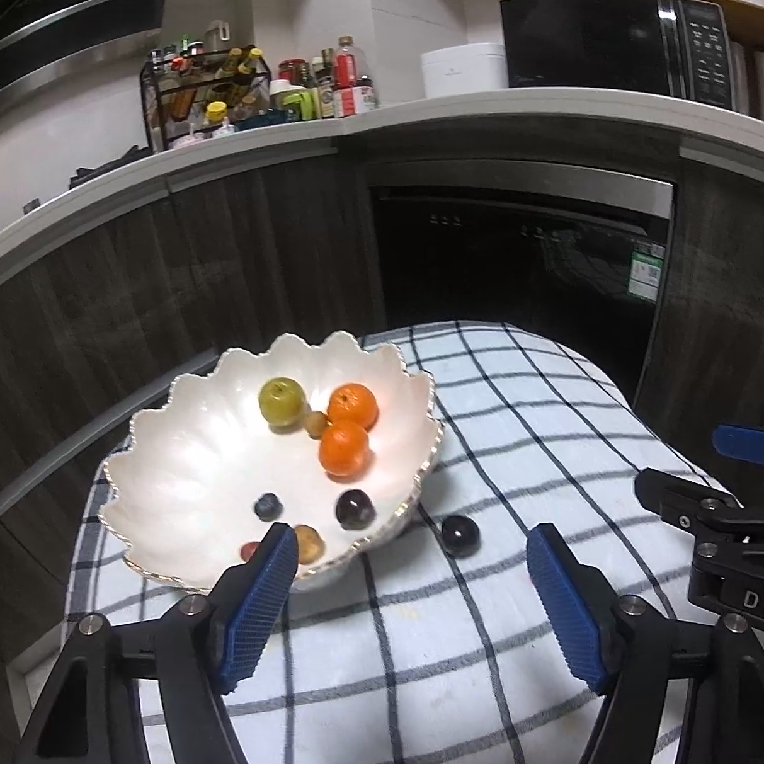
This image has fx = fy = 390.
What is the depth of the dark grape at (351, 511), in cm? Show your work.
Actual span: about 2.8 cm
Opposite edges: (337, 519), (372, 502)
Apparent span = sqrt((372 - 337)^2 + (519 - 502)^2) = 39 px
Depth = focal length * actual span / apparent span = 390 * 2.8 / 39 = 28.0 cm
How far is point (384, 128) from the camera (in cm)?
57.4
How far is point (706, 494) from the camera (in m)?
0.109
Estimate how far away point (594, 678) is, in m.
0.062
